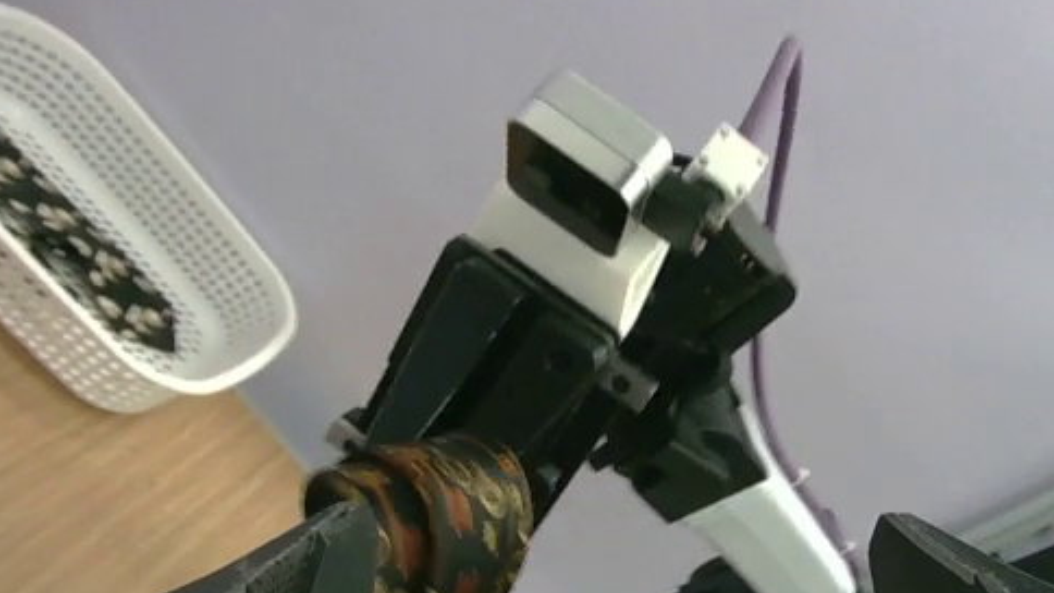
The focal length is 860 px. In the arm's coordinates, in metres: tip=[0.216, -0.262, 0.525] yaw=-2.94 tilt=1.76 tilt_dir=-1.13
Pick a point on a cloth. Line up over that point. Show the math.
Cloth: pixel (447, 495)
Where the gripper would land: below the image
Error right in the image ≈ 0.008 m
Error up in the image ≈ 0.065 m
Image right, in the arm's axes = (cos(yaw), sin(yaw)) = (cos(-2.94), sin(-2.94)) = (-0.980, -0.200)
Image up, in the arm's axes = (-sin(yaw), cos(yaw)) = (0.200, -0.980)
Move = error right × image right + error up × image up = 0.008 × (-0.980, -0.200) + 0.065 × (0.200, -0.980) = (0.005, -0.065) m
New position = tip + move = (0.216, -0.262) + (0.005, -0.065) = (0.221, -0.327) m
Length of the move = √(0.005² + (-0.065)²) = 0.065 m
Lined up before the move (within 0.02 m)? 0.065 ≥ 0.02, so no
